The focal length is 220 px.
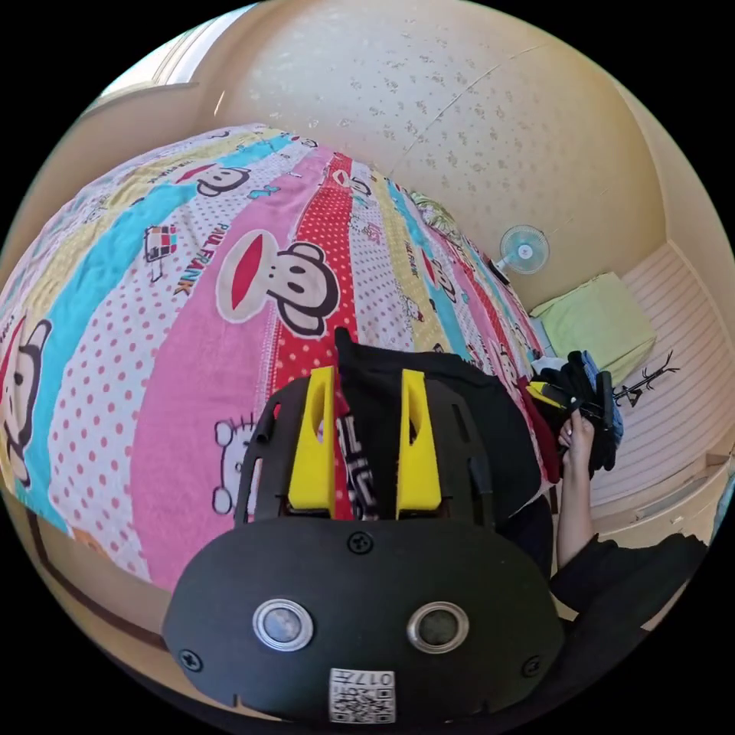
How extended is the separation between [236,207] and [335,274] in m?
0.257

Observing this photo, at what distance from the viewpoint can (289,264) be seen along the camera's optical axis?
290 mm

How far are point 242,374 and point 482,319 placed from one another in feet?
2.354

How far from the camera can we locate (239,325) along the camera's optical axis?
0.207 meters

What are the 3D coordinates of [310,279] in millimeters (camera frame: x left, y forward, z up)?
(92, 297, 141)

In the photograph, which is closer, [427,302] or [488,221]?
[427,302]

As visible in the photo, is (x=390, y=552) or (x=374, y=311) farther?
(x=374, y=311)

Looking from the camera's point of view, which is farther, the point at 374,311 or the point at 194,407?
the point at 374,311

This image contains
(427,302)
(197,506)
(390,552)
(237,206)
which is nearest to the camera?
(390,552)

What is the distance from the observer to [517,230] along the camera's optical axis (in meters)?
1.063

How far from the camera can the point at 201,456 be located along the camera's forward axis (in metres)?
0.134

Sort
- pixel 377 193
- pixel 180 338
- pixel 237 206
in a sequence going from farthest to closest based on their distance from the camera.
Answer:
1. pixel 377 193
2. pixel 237 206
3. pixel 180 338

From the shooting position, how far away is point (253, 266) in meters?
0.254

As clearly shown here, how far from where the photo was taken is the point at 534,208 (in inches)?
40.27

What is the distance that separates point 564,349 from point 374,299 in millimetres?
2274

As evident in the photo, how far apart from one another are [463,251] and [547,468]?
110.4 cm

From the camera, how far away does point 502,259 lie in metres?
1.296

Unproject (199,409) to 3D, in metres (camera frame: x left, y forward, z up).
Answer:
(0.148, 0.149, -0.031)

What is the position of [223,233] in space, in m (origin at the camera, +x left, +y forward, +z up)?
(0.236, 0.249, 0.223)

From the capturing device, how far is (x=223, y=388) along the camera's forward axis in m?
0.170

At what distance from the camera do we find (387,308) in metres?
0.364

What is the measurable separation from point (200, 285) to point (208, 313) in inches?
1.95

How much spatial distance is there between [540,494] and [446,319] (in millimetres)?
590
